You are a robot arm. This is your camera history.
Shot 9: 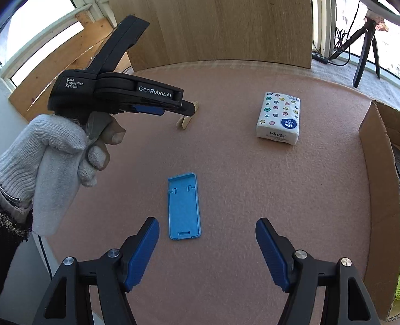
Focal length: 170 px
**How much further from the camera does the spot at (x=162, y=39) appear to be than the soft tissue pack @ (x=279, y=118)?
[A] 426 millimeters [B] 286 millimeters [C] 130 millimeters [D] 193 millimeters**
[D]

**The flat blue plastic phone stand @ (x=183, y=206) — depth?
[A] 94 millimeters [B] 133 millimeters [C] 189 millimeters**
[C]

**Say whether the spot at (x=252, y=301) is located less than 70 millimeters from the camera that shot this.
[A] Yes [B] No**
[B]

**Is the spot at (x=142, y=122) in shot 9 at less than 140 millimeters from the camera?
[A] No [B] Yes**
[A]

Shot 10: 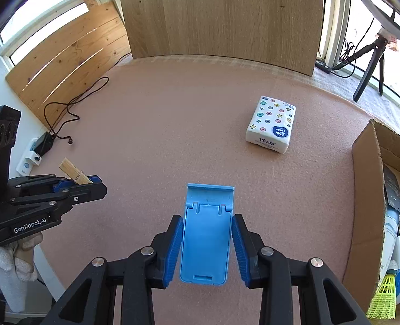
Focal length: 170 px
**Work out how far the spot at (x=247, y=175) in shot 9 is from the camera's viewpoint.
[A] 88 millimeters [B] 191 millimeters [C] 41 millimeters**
[B]

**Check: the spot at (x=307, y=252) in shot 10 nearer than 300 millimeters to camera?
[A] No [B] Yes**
[B]

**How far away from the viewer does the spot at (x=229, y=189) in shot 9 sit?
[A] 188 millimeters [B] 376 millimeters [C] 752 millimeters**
[A]

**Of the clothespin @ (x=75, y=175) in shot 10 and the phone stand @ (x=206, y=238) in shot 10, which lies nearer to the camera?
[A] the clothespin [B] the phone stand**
[B]

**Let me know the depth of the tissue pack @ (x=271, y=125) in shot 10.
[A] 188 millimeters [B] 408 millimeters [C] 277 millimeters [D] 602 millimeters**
[A]

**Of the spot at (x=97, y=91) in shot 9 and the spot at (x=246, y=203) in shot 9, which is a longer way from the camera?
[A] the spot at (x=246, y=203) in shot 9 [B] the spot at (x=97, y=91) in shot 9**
[A]

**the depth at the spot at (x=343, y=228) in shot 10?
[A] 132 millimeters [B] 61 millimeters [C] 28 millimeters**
[A]

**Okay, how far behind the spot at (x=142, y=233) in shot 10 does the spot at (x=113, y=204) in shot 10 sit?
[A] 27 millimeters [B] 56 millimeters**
[A]

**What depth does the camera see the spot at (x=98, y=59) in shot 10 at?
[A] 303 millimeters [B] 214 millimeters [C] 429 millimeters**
[C]

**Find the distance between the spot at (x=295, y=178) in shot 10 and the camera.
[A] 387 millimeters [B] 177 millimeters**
[B]

